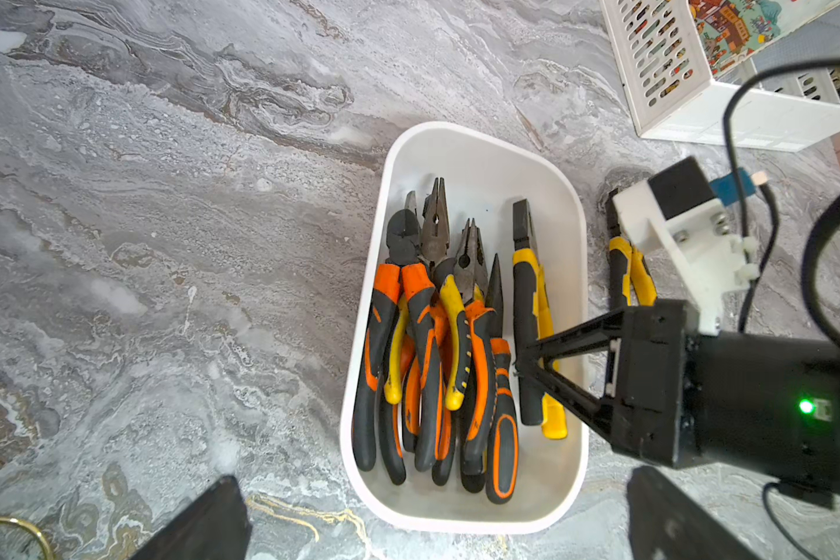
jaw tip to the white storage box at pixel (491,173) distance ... 248 millimeters.
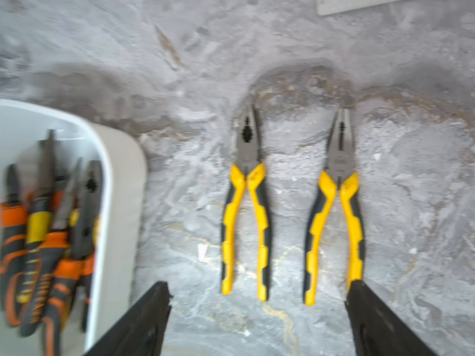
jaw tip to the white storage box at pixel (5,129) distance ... 321 millimeters.
